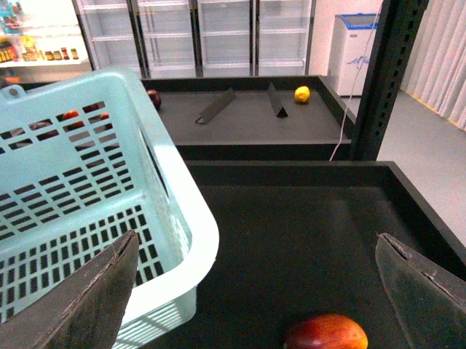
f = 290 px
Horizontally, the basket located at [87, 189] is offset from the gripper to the left.
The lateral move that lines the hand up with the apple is 12.2 centimetres right.
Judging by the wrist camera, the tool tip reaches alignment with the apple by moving down.
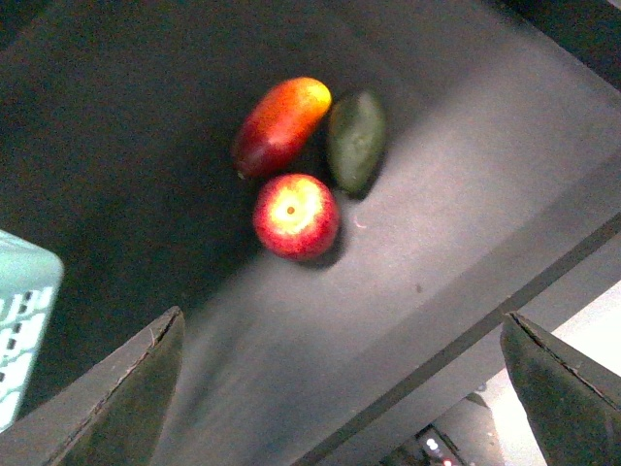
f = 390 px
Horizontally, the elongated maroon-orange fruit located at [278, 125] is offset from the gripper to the left.
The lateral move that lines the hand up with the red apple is 2.0 centimetres left.
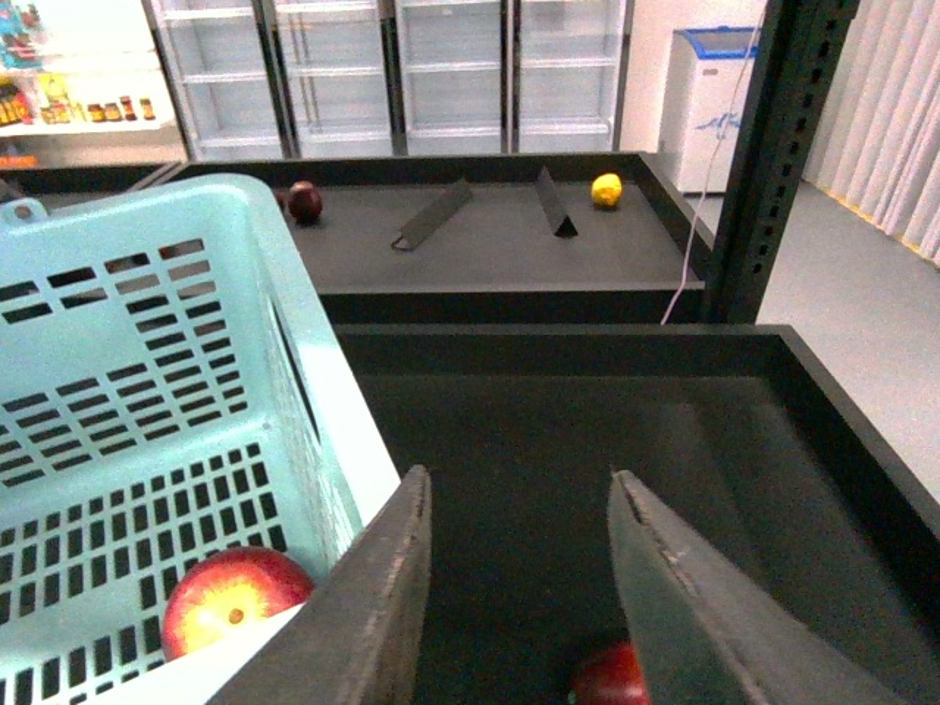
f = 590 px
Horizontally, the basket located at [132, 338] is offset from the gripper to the left.
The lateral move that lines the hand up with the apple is 12.6 centimetres left.
